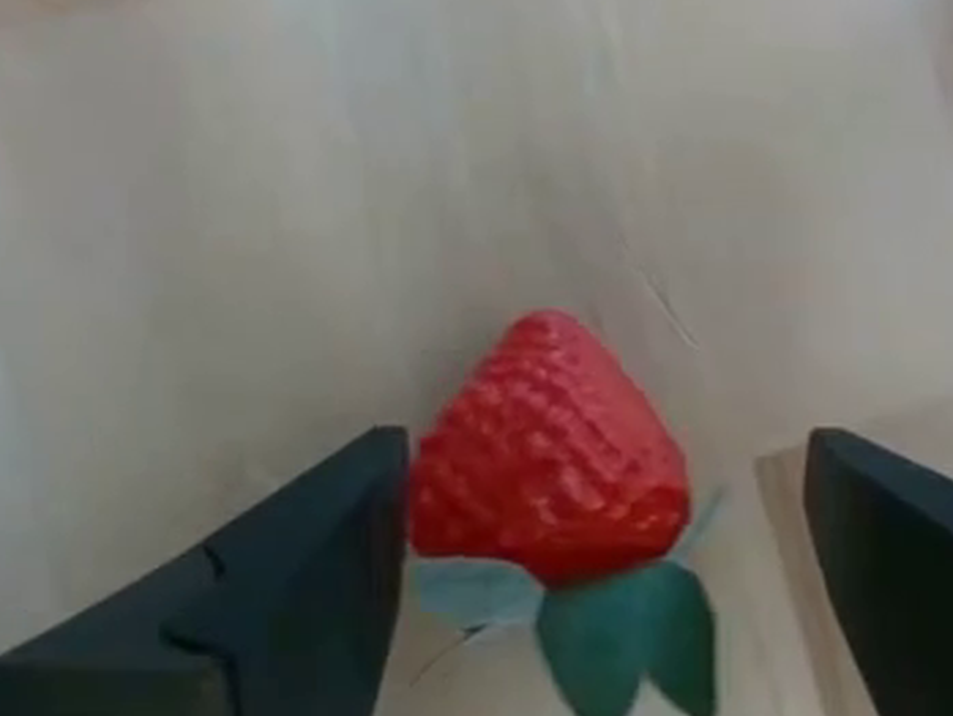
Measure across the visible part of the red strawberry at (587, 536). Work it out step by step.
True span ≈ 3.2 cm
Edges: (460, 622), (687, 471)
Span in pixels = sqrt((687 - 460)^2 + (622 - 471)^2) = 273 px
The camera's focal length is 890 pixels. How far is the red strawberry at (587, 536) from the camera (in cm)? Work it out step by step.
Depth = focal length * true span / span in pixels = 890 * 3.2 / 273 = 10.4 cm
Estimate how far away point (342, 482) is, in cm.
8.7
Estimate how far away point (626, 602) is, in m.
0.10
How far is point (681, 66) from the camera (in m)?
0.13
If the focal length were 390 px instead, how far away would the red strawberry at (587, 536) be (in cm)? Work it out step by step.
Depth = focal length * true span / span in pixels = 390 * 3.2 / 273 = 4.6 cm
